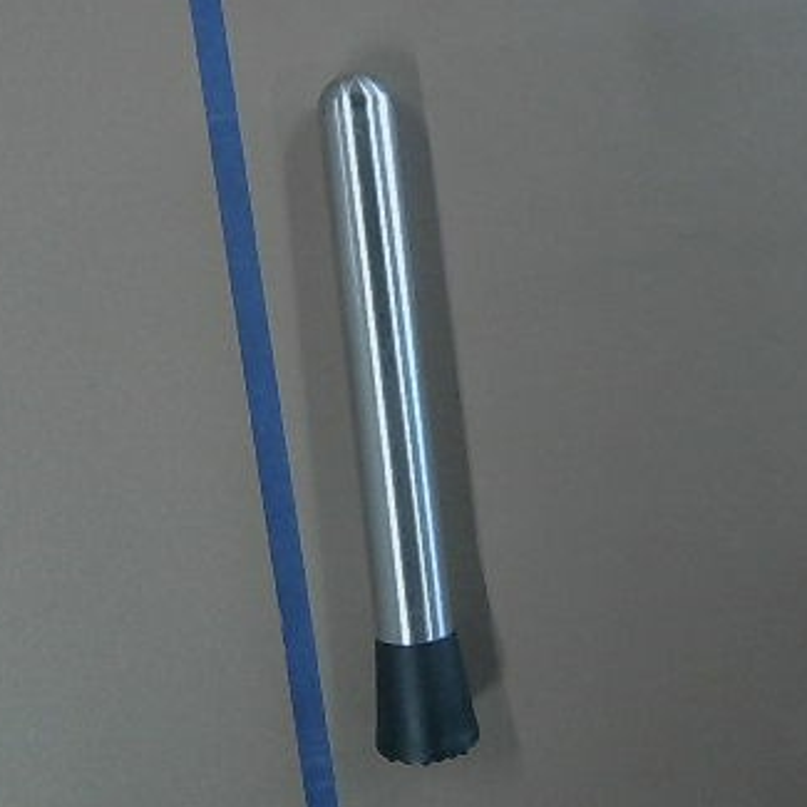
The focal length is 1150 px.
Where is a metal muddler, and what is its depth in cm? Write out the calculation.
Pixel: (425, 696)
Edge pixels: (370, 79), (429, 762)
Span in pixels = √((429 − 370)² + (762 − 79)²) = 686 px
Physical span ≈ 20.9 cm
Distance = focal length × physical span ÷ span in pixels = 1150 × 20.9 ÷ 686 = 35.0 cm
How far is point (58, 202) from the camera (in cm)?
35.8
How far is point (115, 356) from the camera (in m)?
0.36
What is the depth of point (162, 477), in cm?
36.2
